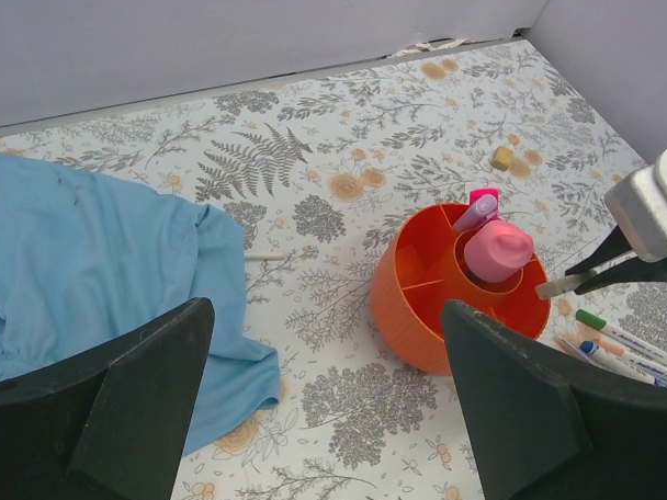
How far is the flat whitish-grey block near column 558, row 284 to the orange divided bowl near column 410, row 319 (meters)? Somewhere around 0.117 meters.
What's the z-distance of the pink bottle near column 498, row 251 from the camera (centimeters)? Looks like 31.5 centimeters.
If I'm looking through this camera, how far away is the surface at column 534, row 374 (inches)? About 3.3 inches.
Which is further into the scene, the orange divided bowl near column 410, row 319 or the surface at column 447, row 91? The farther one is the surface at column 447, row 91.
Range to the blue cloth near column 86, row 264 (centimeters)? It's roughly 36.4 centimeters from the lens.
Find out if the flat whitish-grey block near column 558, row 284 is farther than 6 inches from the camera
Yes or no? Yes
